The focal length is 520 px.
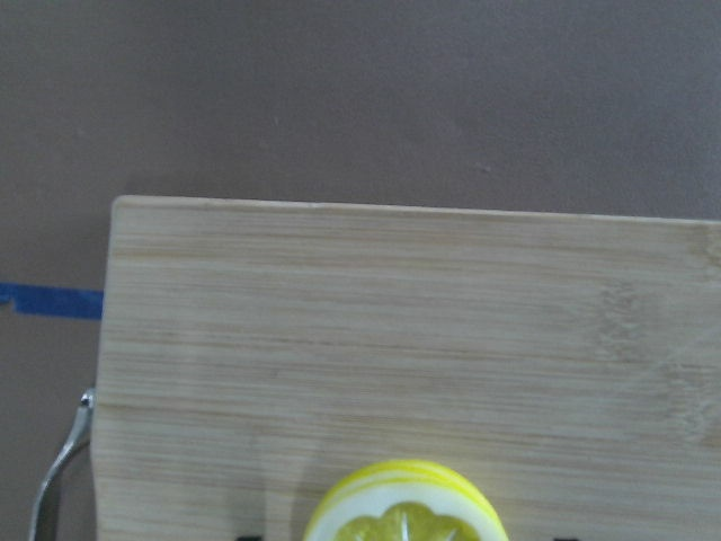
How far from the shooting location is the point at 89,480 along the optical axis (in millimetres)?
177

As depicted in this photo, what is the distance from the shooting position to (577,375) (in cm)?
15.3

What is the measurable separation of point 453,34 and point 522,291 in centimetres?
9.1

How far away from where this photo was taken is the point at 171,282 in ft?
0.532

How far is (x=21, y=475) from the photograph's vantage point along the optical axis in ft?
0.592

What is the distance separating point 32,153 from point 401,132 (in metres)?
0.132

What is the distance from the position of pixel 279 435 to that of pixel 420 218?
0.257 ft

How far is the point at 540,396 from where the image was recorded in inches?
6.03

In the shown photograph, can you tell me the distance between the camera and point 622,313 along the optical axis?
153 millimetres

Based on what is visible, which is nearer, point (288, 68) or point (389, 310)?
point (389, 310)

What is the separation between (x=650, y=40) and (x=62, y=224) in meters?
0.211

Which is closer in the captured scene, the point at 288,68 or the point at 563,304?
the point at 563,304

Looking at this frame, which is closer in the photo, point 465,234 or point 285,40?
point 465,234

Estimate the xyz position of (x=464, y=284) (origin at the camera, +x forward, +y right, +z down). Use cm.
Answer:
(15.6, 3.1, 0.5)

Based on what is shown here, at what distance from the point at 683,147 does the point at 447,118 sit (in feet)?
0.253

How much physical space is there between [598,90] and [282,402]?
0.144 metres

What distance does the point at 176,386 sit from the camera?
0.160 meters

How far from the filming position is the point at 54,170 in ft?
0.608

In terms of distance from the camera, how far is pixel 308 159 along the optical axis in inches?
7.05

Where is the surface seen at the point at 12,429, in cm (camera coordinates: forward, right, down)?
(18.1, -12.2, 5.6)

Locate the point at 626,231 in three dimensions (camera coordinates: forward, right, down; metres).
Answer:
(0.154, 0.078, -0.011)
